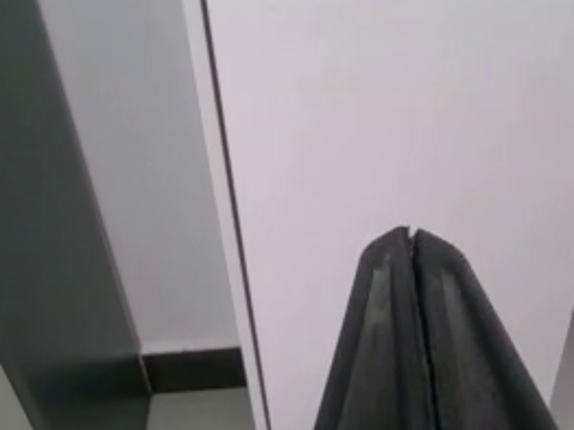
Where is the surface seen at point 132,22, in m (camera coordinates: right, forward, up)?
(-0.141, 0.699, 0.176)

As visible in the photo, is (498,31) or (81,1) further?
(81,1)

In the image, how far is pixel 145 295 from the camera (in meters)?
0.889

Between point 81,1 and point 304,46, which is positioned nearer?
point 304,46

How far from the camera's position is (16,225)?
59.8cm

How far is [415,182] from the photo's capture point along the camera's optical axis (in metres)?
0.470

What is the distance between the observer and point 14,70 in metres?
0.623

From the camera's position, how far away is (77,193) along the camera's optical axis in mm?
756

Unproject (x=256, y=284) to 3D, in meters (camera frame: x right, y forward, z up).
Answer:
(-0.021, 0.518, -0.051)

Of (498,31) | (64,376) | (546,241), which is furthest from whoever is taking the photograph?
(64,376)

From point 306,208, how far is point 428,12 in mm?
148

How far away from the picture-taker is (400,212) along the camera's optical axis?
19.01 inches

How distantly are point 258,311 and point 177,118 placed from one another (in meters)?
0.293

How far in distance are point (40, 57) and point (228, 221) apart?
12.17 inches

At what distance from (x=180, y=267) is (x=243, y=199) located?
0.405 m

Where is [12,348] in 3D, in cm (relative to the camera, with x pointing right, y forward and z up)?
(-21.2, 56.8, -10.5)

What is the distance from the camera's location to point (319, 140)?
1.480 ft

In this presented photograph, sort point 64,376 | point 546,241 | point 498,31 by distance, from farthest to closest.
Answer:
point 64,376 → point 546,241 → point 498,31

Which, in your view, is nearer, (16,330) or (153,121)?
(16,330)

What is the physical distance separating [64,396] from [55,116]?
0.865ft

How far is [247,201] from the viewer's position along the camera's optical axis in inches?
18.82

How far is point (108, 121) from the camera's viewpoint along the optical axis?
755 mm

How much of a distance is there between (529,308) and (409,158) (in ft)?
0.568
